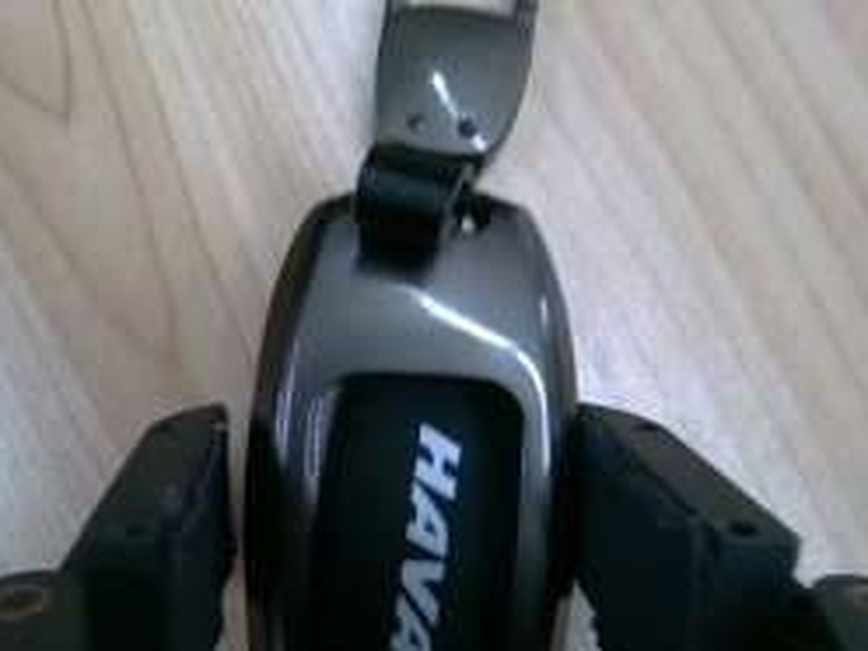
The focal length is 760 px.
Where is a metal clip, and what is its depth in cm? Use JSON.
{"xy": [456, 50], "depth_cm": 10.1}
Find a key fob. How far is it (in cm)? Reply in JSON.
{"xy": [404, 575], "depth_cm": 8.2}
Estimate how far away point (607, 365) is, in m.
0.109
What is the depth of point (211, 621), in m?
0.080
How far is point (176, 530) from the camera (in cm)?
7.1
